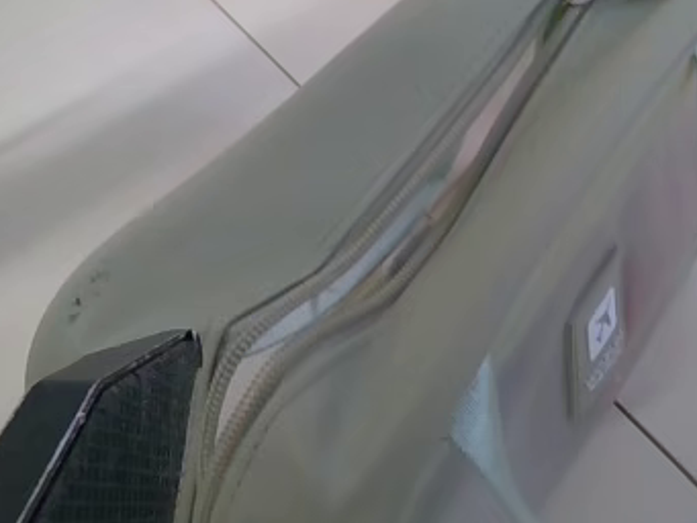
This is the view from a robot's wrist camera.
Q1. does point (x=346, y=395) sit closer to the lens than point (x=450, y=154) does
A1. yes

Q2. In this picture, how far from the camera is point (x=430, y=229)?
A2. Maybe 19.1 cm.

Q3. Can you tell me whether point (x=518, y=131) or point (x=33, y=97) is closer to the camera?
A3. The closer one is point (x=518, y=131).

